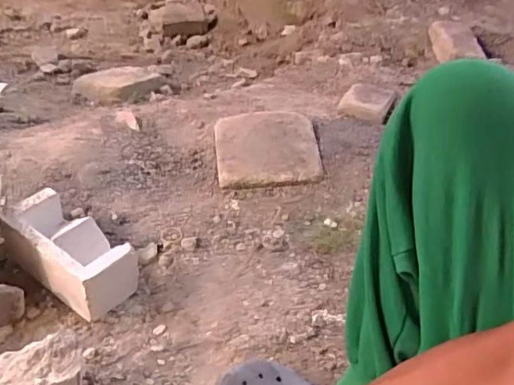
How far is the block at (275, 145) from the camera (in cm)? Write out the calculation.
Endpoints: (215, 150), (319, 150)
Real span ≈ 20.8 cm
Span in pixels = 319 - 215 = 104 px
Focal length ≈ 530 px
Distance from the camera = focal length × real span / span in pixels = 530 × 20.8 / 104 = 106.0 cm
